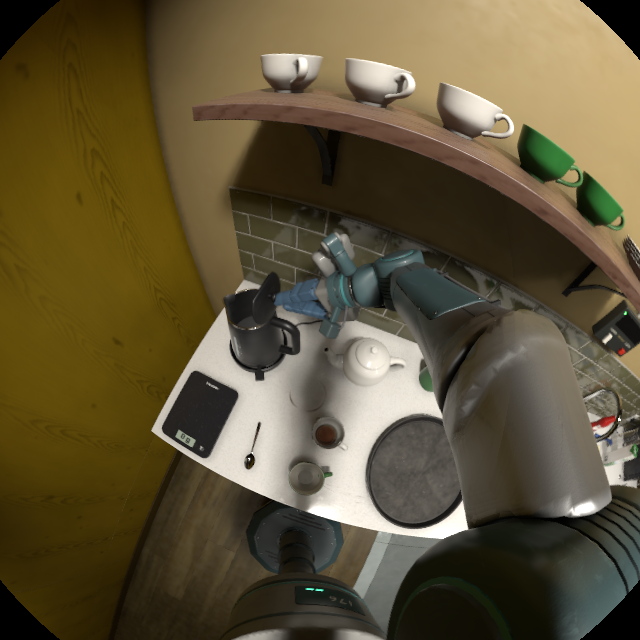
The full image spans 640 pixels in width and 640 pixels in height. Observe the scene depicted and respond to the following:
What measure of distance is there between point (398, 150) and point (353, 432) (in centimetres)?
69.2

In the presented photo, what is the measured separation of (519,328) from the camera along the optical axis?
84mm

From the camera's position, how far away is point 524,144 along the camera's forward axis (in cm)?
18.3

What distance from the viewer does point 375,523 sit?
19.88 inches

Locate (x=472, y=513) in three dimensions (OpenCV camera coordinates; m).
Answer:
(0.064, 0.082, 0.068)

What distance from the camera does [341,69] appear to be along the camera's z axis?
273mm

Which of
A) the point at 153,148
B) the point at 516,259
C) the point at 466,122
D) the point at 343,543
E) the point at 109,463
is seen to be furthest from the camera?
the point at 343,543

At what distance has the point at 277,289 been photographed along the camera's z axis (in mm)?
540

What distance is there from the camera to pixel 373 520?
510mm

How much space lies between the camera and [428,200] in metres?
0.43

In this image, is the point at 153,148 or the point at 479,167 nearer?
the point at 479,167

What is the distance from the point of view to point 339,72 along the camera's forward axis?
0.28m

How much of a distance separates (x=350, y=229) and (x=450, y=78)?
1.327 feet

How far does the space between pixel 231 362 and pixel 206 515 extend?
1202 mm

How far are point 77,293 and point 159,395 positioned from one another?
664 mm

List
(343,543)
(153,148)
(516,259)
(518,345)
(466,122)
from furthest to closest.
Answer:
(343,543), (153,148), (516,259), (466,122), (518,345)

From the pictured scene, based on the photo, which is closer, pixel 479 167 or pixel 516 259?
pixel 479 167

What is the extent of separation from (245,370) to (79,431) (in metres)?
0.65

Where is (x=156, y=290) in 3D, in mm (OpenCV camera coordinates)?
(-585, -106, 752)

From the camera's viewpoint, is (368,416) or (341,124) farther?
(368,416)

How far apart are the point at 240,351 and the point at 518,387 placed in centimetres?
63.8

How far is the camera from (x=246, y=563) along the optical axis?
3.069 feet

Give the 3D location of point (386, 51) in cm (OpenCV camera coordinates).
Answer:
(10.8, -43.7, 22.2)
